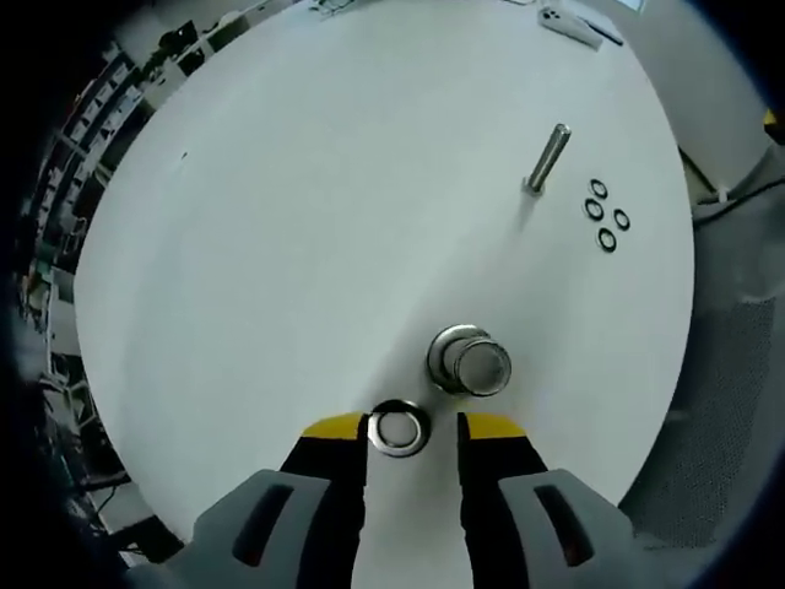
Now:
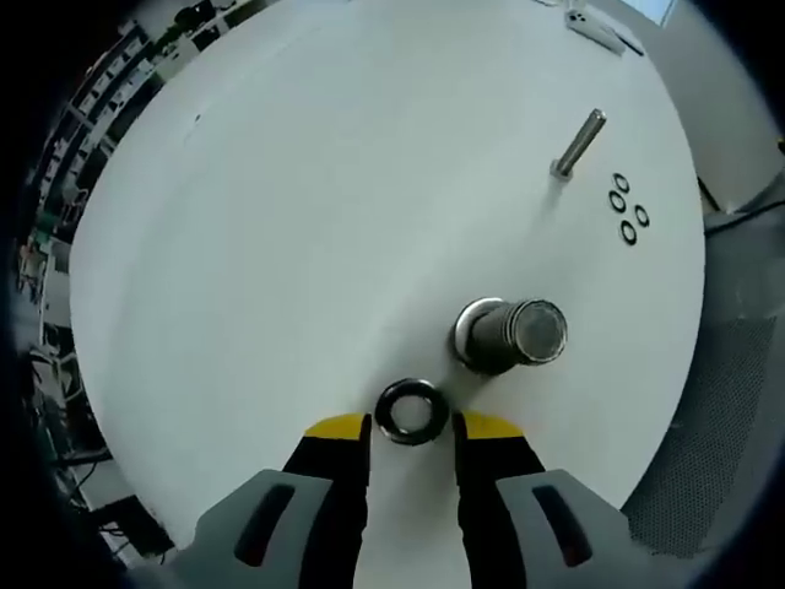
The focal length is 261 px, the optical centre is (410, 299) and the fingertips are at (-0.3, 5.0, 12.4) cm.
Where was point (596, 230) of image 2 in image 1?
[572, 240]
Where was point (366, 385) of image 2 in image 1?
[359, 398]
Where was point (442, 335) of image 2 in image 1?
[420, 358]
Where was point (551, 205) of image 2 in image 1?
[523, 221]
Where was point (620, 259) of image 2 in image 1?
[599, 267]
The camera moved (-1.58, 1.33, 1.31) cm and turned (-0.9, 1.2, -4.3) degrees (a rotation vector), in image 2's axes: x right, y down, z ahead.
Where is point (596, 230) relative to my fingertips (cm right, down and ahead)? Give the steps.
Match in image 1: (572, 240)
Lens distortion: too large to triangulate
Depth ≈ 13.7 cm
Right of the camera ≈ 12.5 cm
Down from the camera ≈ -4.7 cm
From the fingertips = (right, down, depth) − fingertips = (12.5, -4.7, 13.7) − (-0.3, 5.0, 12.4) = (12.8, -9.7, 1.3) cm
Between the fingers? no
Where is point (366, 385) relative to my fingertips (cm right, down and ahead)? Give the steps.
Match in image 1: (359, 398)
Lens distortion: too large to triangulate
Depth ≈ 12.9 cm
Right of the camera ≈ -2.3 cm
Down from the camera ≈ 4.5 cm
From the fingertips = (right, down, depth) − fingertips = (-2.3, 4.5, 12.9) − (-0.3, 5.0, 12.4) = (-2.0, -0.5, 0.5) cm
Between the fingers? maybe
